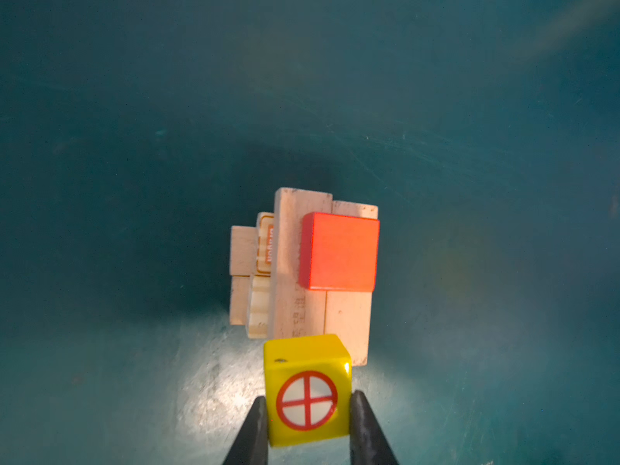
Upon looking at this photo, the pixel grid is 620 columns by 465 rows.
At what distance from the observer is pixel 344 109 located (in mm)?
169

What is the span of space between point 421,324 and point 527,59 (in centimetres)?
21.3

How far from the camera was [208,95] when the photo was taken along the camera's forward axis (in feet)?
0.472

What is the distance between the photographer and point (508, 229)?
216 millimetres

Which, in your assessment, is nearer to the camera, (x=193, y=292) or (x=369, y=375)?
(x=193, y=292)

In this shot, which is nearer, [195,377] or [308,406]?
[308,406]

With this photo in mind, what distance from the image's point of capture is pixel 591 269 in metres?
0.252

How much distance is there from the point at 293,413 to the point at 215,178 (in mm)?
114

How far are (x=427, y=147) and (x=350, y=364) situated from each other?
16.0 cm

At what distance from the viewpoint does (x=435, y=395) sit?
7.63 inches

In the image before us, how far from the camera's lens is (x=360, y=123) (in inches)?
6.82

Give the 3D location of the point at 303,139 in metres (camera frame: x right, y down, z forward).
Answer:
(-0.004, -0.051, 0.161)

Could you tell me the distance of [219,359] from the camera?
0.472ft

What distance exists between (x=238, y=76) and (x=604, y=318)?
15.20 inches

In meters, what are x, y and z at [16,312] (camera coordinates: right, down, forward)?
(-0.137, 0.034, 0.116)

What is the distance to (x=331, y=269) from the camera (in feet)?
0.345
